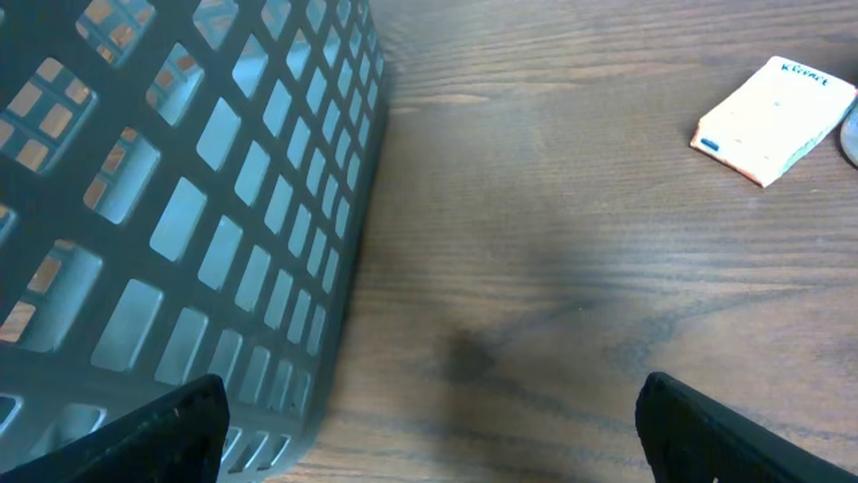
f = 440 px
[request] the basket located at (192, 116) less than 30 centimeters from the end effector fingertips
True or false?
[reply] True.
